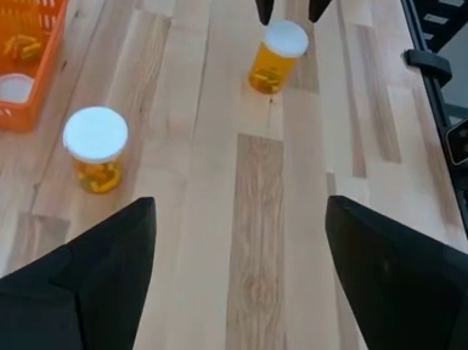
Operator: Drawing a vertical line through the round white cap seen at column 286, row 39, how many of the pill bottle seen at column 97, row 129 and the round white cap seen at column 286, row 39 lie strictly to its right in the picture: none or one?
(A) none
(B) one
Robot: A
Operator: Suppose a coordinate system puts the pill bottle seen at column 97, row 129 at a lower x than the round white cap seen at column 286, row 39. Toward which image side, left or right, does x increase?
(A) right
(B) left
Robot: A
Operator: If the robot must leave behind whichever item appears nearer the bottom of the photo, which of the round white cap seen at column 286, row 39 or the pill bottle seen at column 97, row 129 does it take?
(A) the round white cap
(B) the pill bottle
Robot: A
